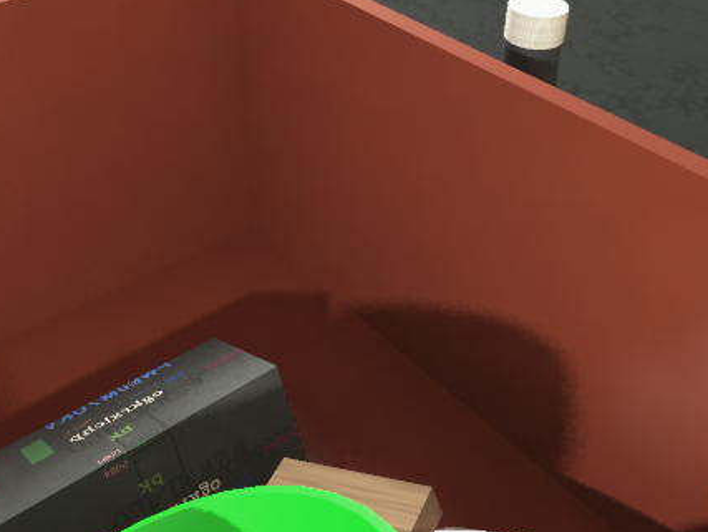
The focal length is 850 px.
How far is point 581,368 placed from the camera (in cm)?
42.4

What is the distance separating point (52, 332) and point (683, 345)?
39.0 cm

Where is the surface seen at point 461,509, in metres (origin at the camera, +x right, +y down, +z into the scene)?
(0.058, 0.130, 0.464)

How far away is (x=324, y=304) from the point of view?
1.924 ft

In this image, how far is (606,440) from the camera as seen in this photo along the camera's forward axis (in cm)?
43.2

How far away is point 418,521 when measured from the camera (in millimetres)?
354

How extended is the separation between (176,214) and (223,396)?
224 mm

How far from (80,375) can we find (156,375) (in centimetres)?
11.0

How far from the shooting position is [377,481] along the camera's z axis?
0.376 m

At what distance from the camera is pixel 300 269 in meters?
0.614

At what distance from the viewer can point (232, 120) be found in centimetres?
58.5

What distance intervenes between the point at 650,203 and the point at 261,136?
30.3cm

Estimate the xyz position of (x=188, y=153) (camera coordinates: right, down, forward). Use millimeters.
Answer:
(-112, -76, 575)

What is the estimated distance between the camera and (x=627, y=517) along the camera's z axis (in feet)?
1.457
